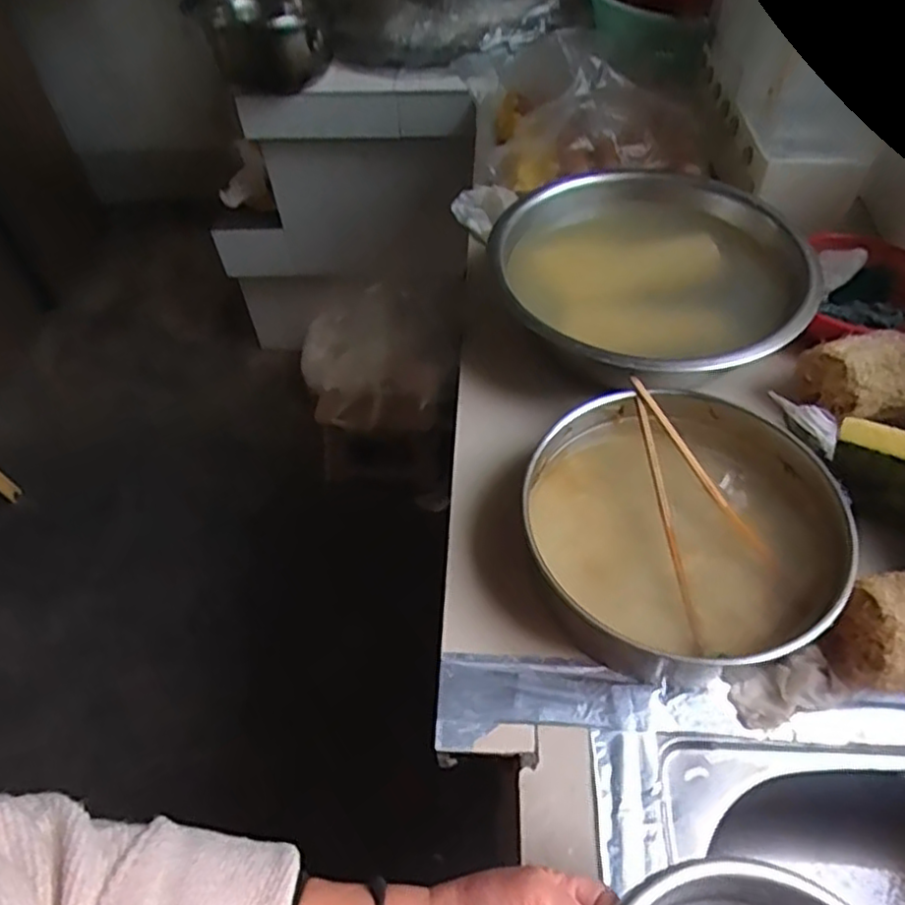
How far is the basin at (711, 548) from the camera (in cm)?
59.8
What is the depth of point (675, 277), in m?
0.727
